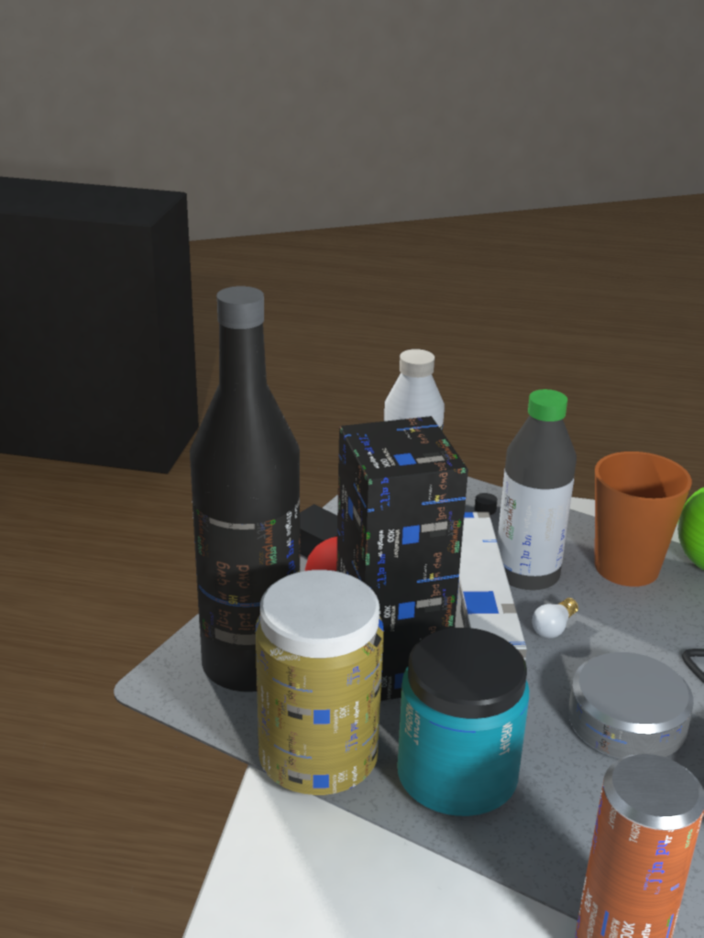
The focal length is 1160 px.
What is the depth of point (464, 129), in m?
3.635
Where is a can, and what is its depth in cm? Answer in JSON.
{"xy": [630, 705], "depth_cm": 81.3}
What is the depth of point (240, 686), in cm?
86.5
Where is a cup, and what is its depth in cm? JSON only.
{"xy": [635, 520], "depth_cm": 94.9}
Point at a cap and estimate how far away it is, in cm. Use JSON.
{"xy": [486, 503], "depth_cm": 107.9}
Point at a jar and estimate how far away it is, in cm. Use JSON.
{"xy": [462, 721], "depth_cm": 72.4}
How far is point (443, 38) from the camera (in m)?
3.468
